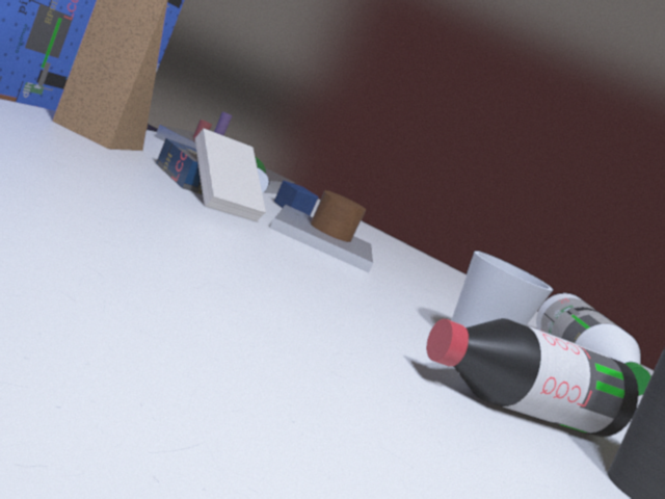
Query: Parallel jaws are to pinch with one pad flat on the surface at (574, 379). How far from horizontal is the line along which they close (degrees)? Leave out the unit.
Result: 24
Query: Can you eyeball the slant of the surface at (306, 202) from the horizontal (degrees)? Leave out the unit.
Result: 90
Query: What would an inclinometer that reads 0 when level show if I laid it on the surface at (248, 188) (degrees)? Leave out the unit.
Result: 33
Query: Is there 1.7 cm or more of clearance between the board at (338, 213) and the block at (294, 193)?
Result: Yes
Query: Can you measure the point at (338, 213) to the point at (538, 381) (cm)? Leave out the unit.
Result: 35.0
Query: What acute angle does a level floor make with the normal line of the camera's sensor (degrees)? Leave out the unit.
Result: 11
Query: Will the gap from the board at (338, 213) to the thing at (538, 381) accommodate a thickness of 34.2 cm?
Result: No
